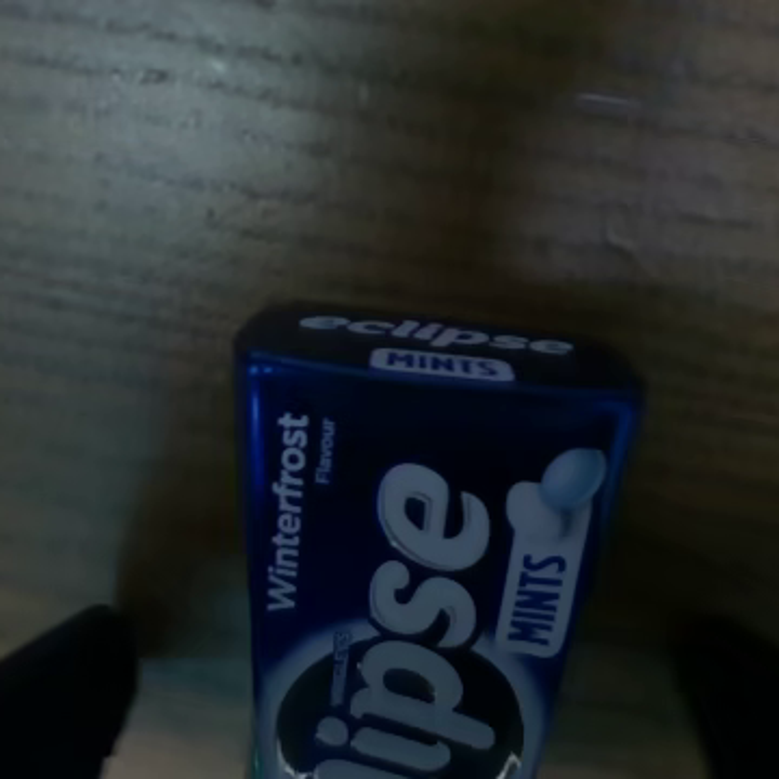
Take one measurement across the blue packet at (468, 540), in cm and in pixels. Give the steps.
Actual size ~ 3.6 cm
Edge pixels: (247, 540), (600, 540)
Size in pixels = 600 - 247 = 353 px
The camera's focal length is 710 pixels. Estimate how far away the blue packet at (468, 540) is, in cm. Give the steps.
Distance = focal length * actual size / size in pixels = 710 * 3.6 / 353 = 7.2 cm
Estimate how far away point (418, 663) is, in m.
0.076
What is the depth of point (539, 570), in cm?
7.1
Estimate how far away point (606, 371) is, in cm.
7.1
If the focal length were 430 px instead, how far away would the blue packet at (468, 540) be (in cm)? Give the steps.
Distance = focal length * actual size / size in pixels = 430 * 3.6 / 353 = 4.4 cm
